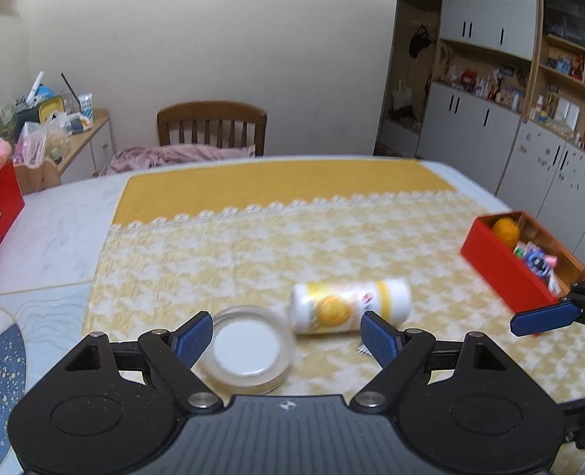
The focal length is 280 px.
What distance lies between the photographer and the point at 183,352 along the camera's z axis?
103 mm

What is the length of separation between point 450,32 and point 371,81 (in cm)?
157.6

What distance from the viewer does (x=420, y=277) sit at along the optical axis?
0.330 metres

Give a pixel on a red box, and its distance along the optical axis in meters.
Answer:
(511, 268), 0.286 meters

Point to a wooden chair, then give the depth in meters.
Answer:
(212, 110), 1.000 meters

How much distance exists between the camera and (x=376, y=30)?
3.510 ft

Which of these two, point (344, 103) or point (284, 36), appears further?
point (344, 103)

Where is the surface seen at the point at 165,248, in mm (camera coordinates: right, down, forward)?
(-157, 13, 331)

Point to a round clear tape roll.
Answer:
(248, 350)

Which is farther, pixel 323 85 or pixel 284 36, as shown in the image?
pixel 323 85

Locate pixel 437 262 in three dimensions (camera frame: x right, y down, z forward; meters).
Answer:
(0.200, 0.033, 0.357)

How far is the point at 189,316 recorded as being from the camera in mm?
255

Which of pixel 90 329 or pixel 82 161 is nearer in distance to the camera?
pixel 90 329

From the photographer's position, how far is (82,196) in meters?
0.424

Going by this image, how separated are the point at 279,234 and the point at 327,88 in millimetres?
1082

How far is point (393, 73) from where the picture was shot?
2.685m

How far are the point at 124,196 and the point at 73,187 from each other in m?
0.164

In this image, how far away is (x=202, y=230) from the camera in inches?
14.43

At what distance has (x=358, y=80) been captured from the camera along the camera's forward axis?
47.82 inches

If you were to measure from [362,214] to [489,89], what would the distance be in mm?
2596
